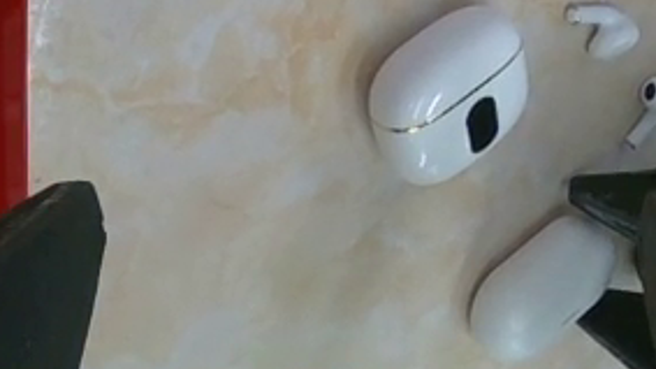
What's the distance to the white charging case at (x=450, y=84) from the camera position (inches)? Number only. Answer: 11.1
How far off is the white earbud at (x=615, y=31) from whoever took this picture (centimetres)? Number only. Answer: 35.1
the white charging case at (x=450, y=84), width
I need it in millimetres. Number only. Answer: 52
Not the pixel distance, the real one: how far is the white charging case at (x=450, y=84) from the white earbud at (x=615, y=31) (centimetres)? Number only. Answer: 9.6
